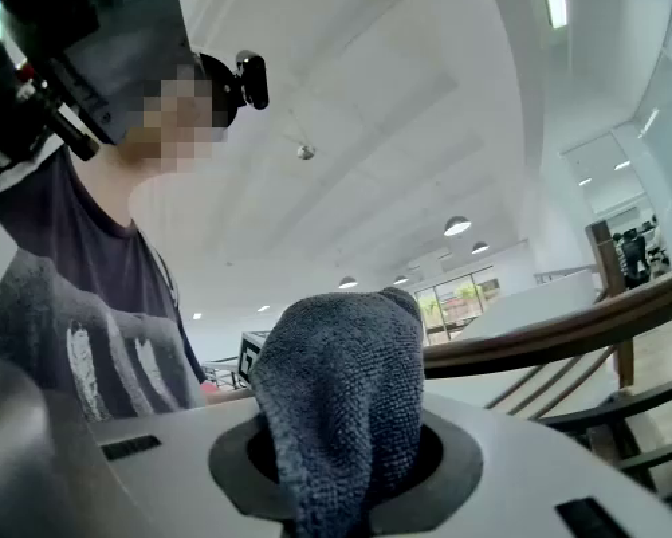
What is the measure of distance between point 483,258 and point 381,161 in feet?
18.00

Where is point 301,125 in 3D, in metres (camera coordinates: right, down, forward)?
(-0.480, -1.888, 2.403)

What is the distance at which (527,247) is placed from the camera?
15.915 feet

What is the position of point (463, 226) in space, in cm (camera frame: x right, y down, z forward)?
(220.0, -79.1, 313.0)

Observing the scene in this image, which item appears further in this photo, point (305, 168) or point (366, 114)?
point (305, 168)

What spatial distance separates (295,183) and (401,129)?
1849 millimetres

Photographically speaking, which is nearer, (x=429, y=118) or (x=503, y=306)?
(x=503, y=306)

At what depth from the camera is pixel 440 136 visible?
273.9 centimetres

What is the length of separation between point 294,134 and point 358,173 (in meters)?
1.28

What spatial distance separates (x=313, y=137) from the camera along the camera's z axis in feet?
8.53

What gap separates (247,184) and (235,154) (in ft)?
1.81

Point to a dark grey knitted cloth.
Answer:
[336, 407]

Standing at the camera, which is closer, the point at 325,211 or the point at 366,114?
the point at 366,114

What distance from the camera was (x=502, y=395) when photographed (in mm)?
1189

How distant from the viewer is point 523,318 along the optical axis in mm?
1191

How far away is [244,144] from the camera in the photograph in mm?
2443

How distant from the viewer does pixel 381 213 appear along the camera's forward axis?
14.413ft

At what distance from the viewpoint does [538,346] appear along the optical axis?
0.24 meters
